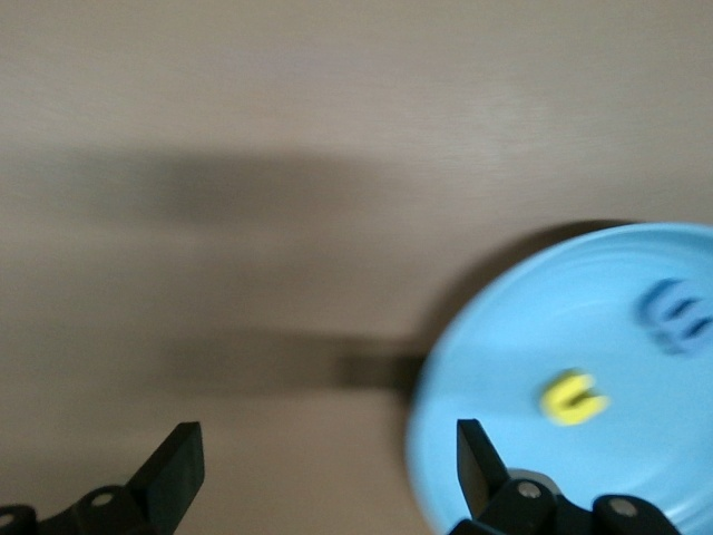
Estimate, in the real 3D scene, the distance from the spot at pixel column 451, row 395 to the spot at pixel column 519, row 80. No need to be exact. Tell me briefly.
Somewhere around 6 inches.
Estimate how far from the lens the spot at pixel column 256, row 220 is. No need to be exact. Answer in a sentence.
I'd say 8 inches.
For the log: distance between the spot at pixel column 20, row 329 and the spot at pixel column 452, row 201? No need to be exact. Tell me briefly.
Close to 9 inches.
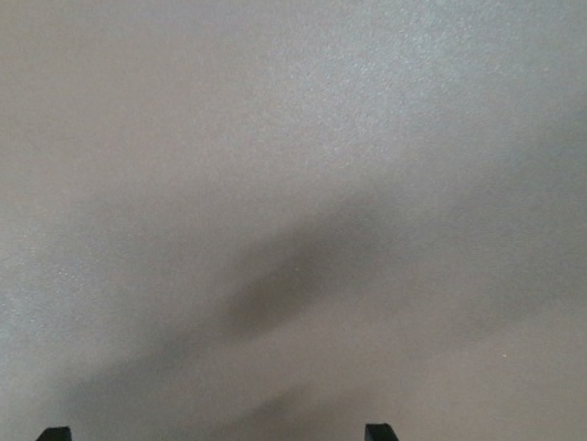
Estimate, in the real 3D scene, the distance from the spot at pixel column 58, row 148 to the spot at pixel column 0, row 390. No need to be exact. Tell me briefly.
Somewhere around 5 inches.
Estimate how far from the lens the spot at pixel column 178, row 255 is. No need to be exact. Answer in a sentence.
I'd say 8 inches.
For the log: distance between the spot at pixel column 159, row 401 and the spot at pixel column 276, row 151? No need to be exact. Tell me briefly.
Close to 5 inches.
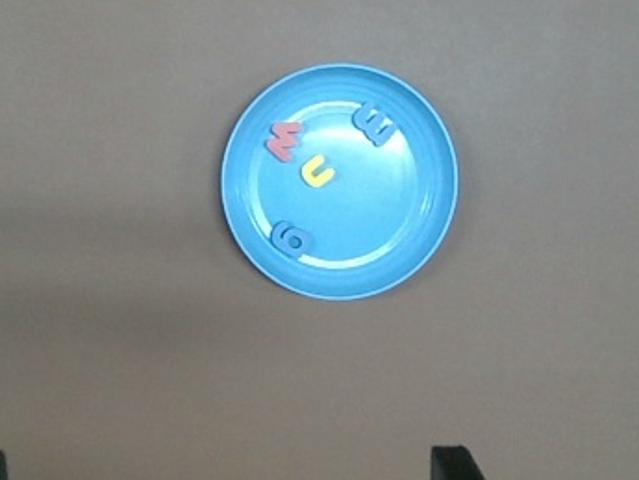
Estimate, in the real 3D scene, the distance from the spot at pixel column 297, row 240 to the spot at pixel column 249, row 462. No need to be exact. Tell me briefly.
Somewhere around 8 inches.
Estimate how far from the lens the spot at pixel column 367, row 245 is. No need to be exact. Answer in a sentence.
I'd say 25 inches.
For the log: distance between the spot at pixel column 367, row 245 and the spot at pixel column 128, row 160? No need to be exact. Tell me briefly.
Close to 9 inches.
